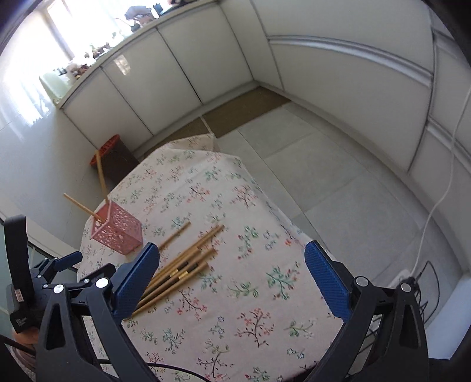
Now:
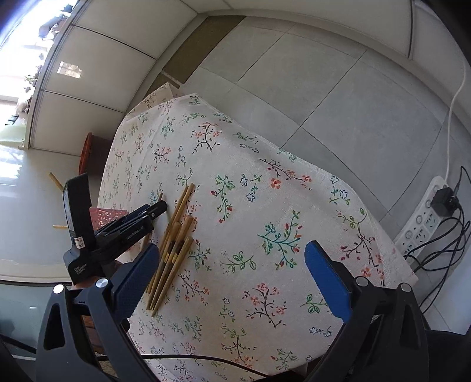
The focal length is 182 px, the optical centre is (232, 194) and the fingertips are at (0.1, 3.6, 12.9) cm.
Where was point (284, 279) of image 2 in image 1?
[277, 307]
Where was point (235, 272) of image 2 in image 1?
[238, 297]
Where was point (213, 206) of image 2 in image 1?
[236, 245]
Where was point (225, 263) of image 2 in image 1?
[232, 288]
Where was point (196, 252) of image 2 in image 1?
[207, 275]
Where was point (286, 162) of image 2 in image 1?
[295, 232]
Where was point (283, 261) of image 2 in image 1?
[280, 294]
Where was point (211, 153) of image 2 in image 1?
[246, 209]
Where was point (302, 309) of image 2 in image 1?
[285, 333]
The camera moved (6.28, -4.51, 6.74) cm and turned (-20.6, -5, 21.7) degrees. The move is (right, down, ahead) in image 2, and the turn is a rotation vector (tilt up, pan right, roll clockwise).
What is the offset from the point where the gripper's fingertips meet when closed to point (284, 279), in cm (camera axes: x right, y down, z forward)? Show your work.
In image 1: (277, 307)
Lens distortion: too large to triangulate
Depth ≈ 15.5 cm
Right of the camera ≈ 5.0 cm
Down from the camera ≈ 8.1 cm
Offset = (right, down, depth) − fingertips = (5.0, 8.1, 15.5) − (0.1, 3.6, 12.9) = (4.9, 4.5, 2.6) cm
Would the fingertips close on that exact spot? no
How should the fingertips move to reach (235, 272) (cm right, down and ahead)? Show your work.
In image 1: (238, 297)
Lens distortion: too large to triangulate
Depth ≈ 18.7 cm
Right of the camera ≈ 0.3 cm
Down from the camera ≈ 8.7 cm
Offset = (right, down, depth) − fingertips = (0.3, 8.7, 18.7) − (0.1, 3.6, 12.9) = (0.2, 5.1, 5.8) cm
Would the fingertips close on that exact spot? no
